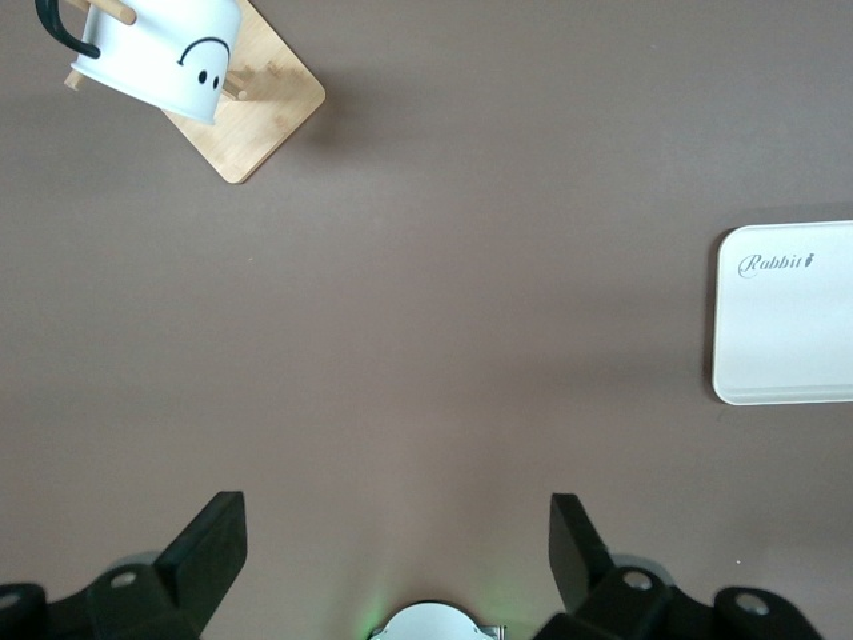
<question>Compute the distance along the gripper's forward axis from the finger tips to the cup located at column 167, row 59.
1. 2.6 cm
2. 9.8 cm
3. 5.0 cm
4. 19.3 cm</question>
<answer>4</answer>
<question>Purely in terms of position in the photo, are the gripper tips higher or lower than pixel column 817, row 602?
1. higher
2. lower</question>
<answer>1</answer>
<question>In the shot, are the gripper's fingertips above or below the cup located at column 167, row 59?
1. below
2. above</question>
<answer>1</answer>
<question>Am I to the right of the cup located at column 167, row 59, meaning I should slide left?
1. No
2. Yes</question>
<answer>2</answer>
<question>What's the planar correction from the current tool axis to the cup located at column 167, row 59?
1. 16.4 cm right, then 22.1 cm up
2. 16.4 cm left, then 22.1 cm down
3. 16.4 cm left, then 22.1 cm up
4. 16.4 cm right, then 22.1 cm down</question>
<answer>3</answer>
